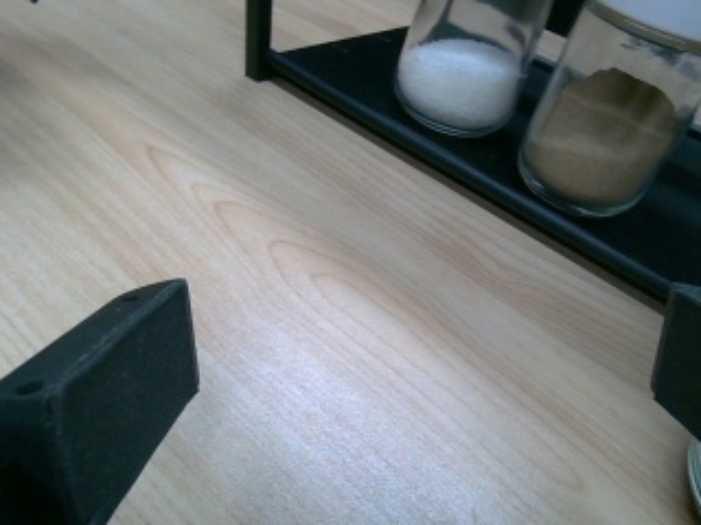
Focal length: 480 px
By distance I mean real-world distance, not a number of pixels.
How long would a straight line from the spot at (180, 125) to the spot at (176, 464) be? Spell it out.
sixteen centimetres
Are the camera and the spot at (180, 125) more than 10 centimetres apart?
yes
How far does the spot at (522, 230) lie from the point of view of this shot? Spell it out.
twenty-one centimetres
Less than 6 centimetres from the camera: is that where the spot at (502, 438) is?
no
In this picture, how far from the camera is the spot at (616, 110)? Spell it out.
seventeen centimetres
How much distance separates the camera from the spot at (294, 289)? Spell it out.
sixteen centimetres
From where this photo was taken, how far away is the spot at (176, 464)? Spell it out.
twelve centimetres
